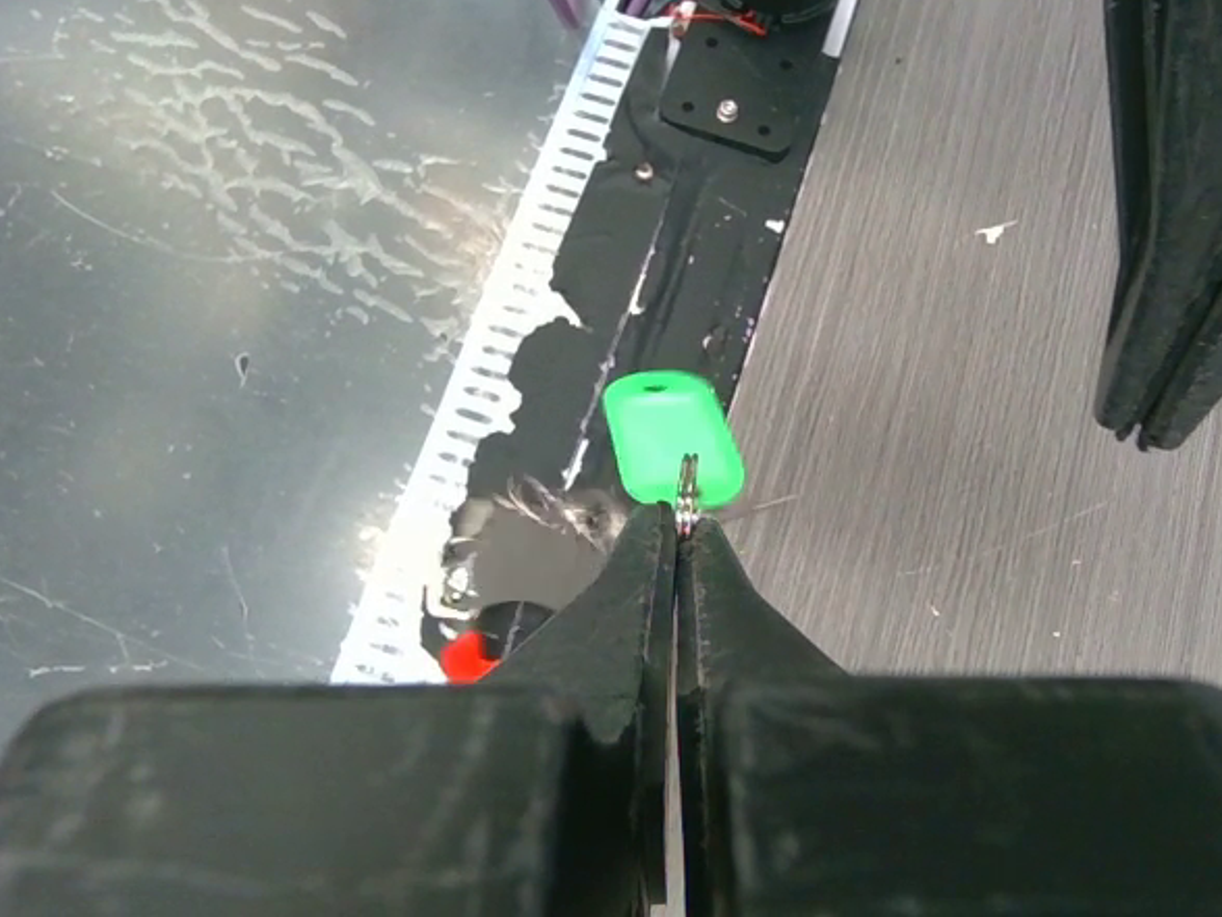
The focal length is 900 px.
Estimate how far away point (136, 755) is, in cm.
3.3
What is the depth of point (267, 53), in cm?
45.5
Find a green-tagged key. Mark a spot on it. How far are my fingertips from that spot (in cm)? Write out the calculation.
Where the fingertips would meet: at (677, 538), depth ≈ 14.9 cm
Green-tagged key: at (659, 406), depth ≈ 17.0 cm
Forward = object depth − fingertip depth = 17.0 − 14.9 = 2.1 cm
Right of the fingertips ≈ -0.4 cm
Down from the fingertips ≈ -2.2 cm
Straight-line distance = √(forward² + right² + down²) = √(2.1² + (-0.4)² + (-2.2)²) = 3.1 cm
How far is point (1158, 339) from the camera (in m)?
0.130
